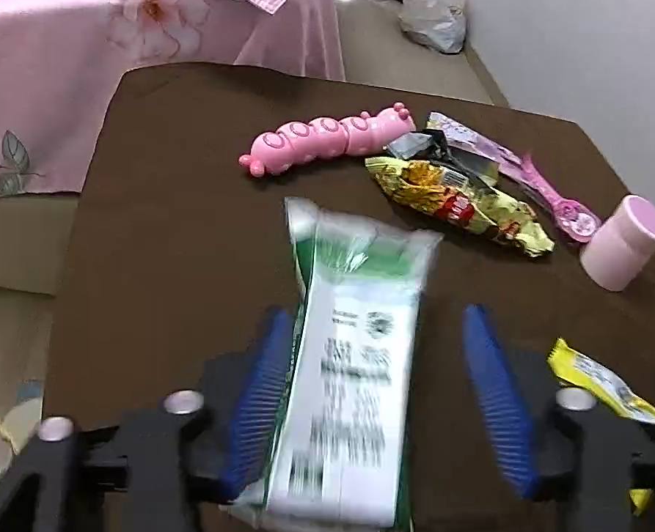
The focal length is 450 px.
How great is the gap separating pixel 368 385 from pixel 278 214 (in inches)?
5.62

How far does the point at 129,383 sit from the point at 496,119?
43.4 cm

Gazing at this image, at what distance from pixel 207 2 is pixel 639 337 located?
48.2cm

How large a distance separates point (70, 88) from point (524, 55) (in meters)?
1.336

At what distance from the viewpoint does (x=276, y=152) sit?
0.997ft

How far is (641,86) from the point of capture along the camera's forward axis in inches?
30.14

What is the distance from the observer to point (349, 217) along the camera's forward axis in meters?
0.309

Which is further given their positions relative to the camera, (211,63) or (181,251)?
(211,63)

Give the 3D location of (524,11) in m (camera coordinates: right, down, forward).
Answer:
(0.643, -0.836, 1.214)

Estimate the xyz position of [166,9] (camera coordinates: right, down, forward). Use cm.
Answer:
(-16.2, -23.7, 36.1)

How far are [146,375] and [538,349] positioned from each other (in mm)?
238

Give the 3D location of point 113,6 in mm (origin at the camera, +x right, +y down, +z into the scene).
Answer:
(-217, -242, 349)

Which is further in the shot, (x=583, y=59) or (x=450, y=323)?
(x=583, y=59)

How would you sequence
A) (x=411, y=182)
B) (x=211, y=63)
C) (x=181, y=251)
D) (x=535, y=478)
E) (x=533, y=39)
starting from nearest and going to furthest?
(x=535, y=478)
(x=181, y=251)
(x=411, y=182)
(x=211, y=63)
(x=533, y=39)

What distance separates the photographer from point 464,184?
32.0 cm

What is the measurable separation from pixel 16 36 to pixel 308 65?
0.342 metres

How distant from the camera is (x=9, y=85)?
39.2 cm

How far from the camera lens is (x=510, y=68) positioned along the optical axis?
134.5cm

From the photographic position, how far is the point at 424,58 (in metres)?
1.583

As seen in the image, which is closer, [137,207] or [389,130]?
[137,207]

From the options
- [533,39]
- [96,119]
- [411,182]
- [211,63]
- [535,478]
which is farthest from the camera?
[533,39]

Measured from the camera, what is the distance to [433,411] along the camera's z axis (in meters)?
0.233

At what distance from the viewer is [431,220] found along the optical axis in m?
0.324
